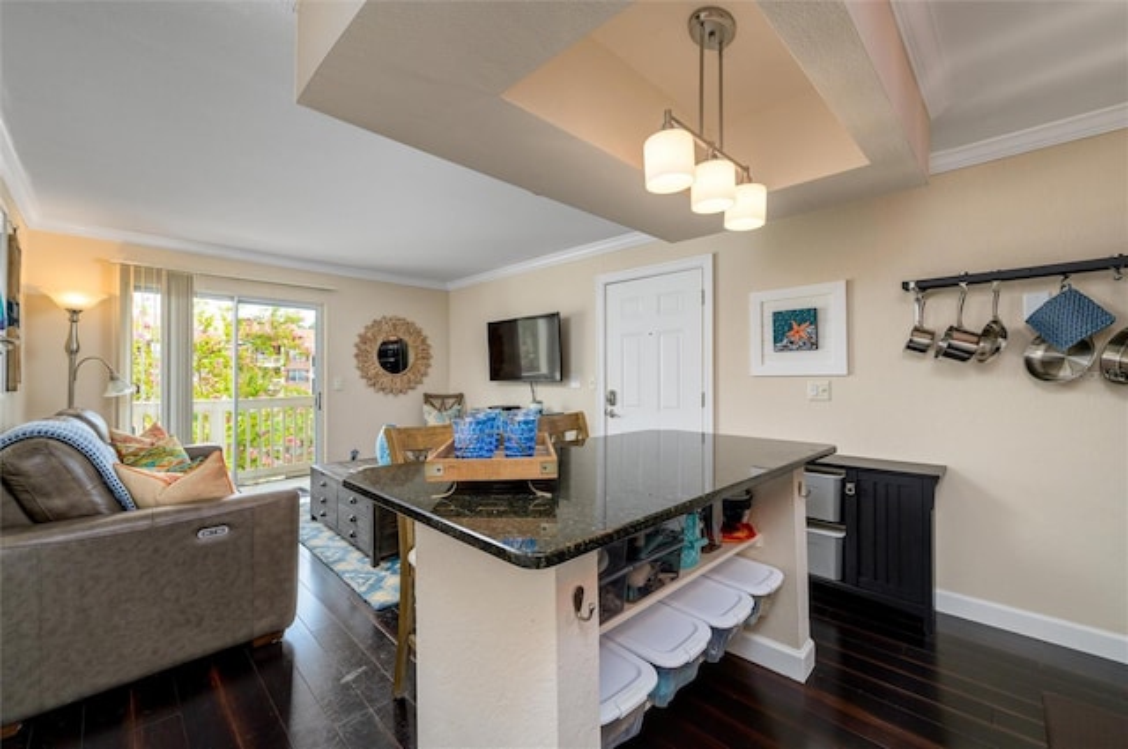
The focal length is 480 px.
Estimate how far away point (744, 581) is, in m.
1.740
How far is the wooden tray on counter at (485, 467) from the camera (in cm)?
117.5
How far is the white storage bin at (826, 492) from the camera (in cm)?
243.0
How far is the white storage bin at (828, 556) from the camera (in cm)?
242.4
